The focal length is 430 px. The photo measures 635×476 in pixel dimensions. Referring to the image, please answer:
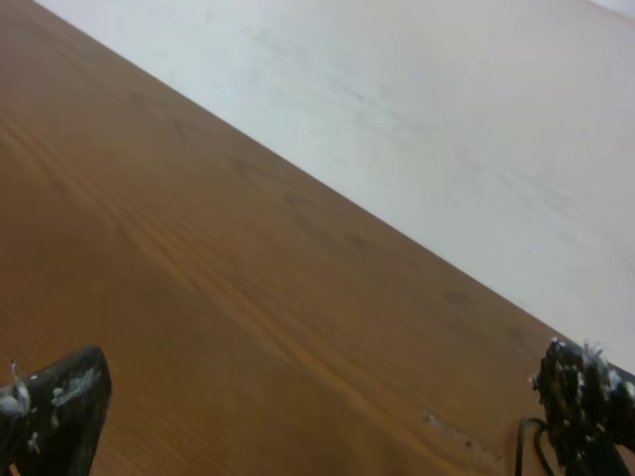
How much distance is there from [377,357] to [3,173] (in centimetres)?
37.3

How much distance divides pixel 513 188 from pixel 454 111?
127 millimetres

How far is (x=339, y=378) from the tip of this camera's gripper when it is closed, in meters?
0.265

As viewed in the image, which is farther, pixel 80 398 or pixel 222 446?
pixel 222 446

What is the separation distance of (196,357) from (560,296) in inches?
19.53

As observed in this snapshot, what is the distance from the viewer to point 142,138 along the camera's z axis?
54.0 centimetres

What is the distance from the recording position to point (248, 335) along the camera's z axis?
34.5cm

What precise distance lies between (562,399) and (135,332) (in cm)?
28.2

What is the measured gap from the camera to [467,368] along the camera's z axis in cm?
43.3

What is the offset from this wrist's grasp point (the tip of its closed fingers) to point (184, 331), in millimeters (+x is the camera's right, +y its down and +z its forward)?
(-99, 35, 226)

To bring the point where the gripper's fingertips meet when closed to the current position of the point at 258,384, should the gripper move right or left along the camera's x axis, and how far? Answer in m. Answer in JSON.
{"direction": "left", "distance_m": 0.042}

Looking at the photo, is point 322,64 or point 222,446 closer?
point 222,446

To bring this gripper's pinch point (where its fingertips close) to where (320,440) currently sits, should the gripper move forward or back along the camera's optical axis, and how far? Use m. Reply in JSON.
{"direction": "forward", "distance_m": 0.199}

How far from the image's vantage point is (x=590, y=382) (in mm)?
80

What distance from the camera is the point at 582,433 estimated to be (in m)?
0.082

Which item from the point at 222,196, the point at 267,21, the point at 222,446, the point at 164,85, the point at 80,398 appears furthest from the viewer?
the point at 164,85

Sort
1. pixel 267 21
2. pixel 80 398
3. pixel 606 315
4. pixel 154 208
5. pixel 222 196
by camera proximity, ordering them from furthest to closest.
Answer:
pixel 267 21
pixel 606 315
pixel 222 196
pixel 154 208
pixel 80 398

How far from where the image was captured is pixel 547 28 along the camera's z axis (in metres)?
0.494

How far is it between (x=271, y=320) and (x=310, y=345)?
39 mm

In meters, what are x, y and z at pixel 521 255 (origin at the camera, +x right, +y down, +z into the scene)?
(0.278, 0.024, 0.583)

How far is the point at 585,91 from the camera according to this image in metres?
0.498

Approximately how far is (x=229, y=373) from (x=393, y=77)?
44.6 cm

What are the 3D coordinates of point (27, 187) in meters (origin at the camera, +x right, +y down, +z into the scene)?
(-0.259, -0.045, 0.378)

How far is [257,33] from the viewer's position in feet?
2.082

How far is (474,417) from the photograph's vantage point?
0.377 m

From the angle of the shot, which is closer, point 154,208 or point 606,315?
point 154,208

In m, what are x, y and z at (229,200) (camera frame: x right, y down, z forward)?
(-0.104, -0.045, 0.507)
